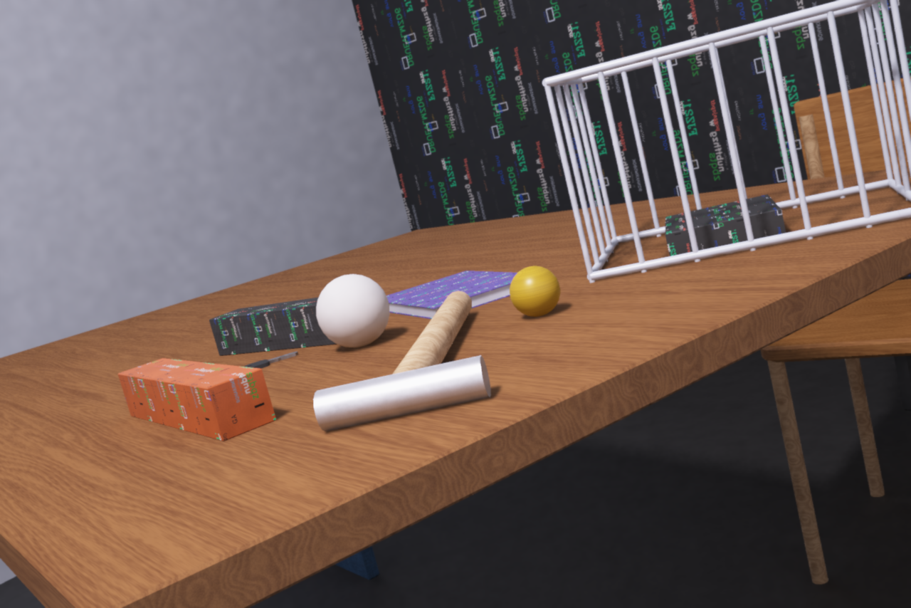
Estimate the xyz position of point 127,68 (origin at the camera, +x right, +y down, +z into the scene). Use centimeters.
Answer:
(-114.4, -82.1, 347.3)

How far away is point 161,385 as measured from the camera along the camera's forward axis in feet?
2.494

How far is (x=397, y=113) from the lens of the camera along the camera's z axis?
14.390ft

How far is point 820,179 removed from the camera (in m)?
1.259

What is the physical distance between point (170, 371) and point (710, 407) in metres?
2.392

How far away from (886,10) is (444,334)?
49.0 cm

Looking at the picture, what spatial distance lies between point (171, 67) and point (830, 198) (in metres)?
3.014

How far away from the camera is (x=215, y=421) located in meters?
0.687

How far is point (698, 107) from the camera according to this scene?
11.627ft

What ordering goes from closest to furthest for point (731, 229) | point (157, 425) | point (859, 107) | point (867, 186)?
point (157, 425)
point (731, 229)
point (867, 186)
point (859, 107)

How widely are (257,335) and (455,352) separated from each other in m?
0.308

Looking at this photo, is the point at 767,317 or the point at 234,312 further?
the point at 234,312

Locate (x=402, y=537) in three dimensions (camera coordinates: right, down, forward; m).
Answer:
(-0.136, 0.599, 2.557)

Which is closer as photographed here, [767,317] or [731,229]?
[767,317]

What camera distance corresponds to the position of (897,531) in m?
1.950

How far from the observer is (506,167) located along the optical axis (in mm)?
4116

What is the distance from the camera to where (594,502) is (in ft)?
8.099
